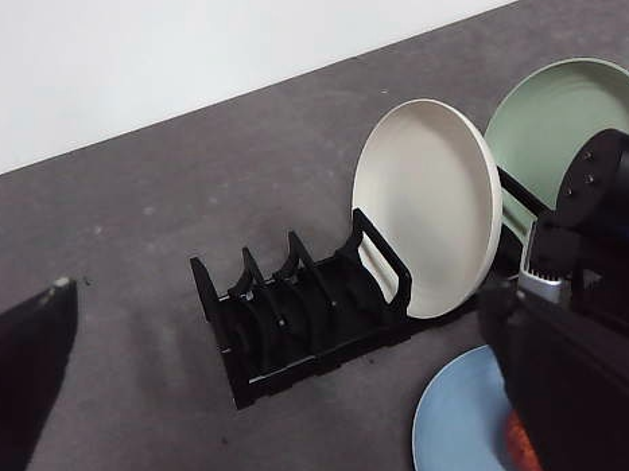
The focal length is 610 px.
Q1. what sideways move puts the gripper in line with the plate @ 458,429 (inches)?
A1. right: 0.9 inches

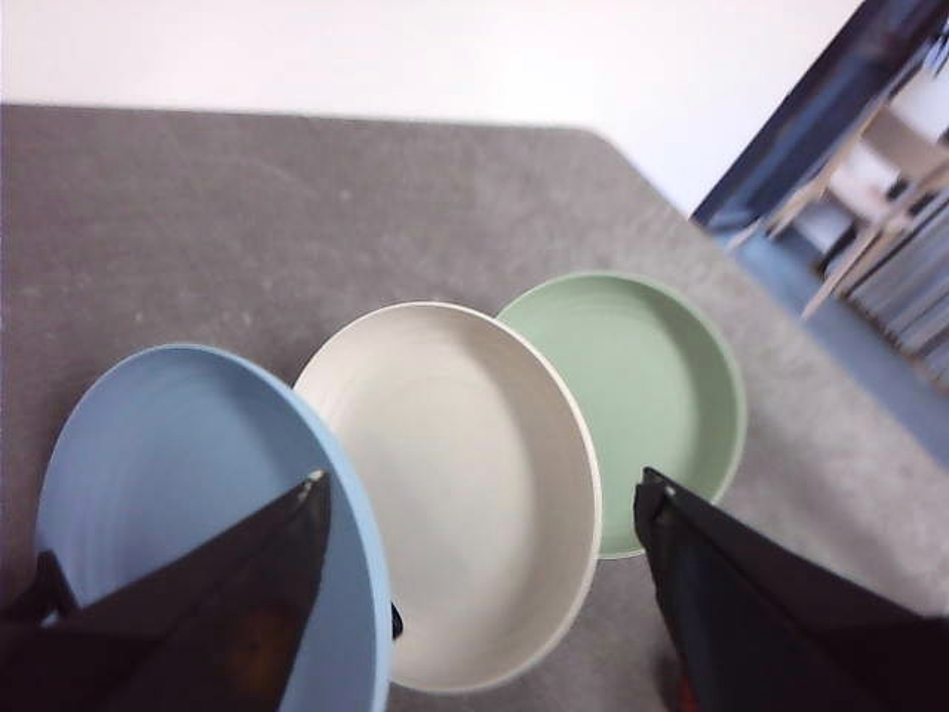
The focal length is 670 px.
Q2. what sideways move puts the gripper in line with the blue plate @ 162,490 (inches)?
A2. left: 5.8 inches

